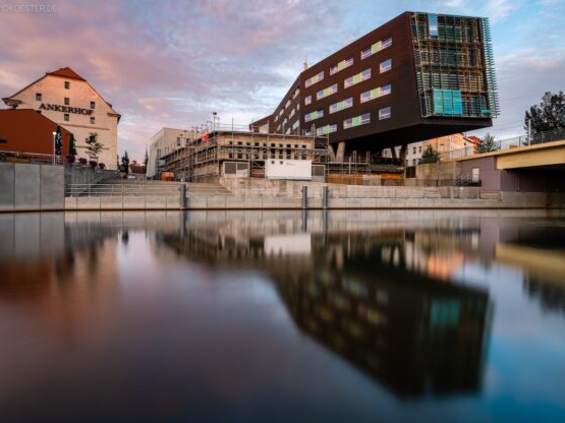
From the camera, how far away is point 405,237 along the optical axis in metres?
15.3

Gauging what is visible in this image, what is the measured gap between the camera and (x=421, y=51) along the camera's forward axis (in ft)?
143

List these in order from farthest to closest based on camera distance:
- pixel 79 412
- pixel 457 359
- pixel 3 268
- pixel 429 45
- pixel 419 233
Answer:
pixel 429 45 > pixel 419 233 > pixel 3 268 > pixel 457 359 > pixel 79 412

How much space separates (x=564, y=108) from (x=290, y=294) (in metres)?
73.2

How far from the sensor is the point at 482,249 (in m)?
12.3

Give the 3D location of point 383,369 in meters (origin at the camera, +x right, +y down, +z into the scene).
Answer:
(0.98, 1.53, 3.70)

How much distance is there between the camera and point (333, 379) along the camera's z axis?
3.50 meters

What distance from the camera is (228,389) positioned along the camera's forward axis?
3342mm

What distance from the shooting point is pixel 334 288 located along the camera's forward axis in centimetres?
693

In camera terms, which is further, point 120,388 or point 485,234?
point 485,234

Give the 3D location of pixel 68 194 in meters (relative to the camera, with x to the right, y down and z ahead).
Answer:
(-16.23, -1.27, 29.32)

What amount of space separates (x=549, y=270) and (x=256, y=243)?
27.2 feet

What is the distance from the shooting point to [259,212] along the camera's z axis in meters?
32.2

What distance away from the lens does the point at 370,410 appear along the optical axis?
300 cm

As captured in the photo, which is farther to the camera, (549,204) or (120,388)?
(549,204)

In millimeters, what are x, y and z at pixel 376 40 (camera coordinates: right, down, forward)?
(11936, -21845, 48706)

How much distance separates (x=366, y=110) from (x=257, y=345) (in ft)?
162

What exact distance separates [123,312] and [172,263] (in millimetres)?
3786

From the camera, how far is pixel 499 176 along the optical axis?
43.9 m

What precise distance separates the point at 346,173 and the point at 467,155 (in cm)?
1658

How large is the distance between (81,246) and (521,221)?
26.8m

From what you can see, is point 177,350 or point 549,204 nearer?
point 177,350

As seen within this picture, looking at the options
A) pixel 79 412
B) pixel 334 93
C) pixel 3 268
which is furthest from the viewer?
pixel 334 93
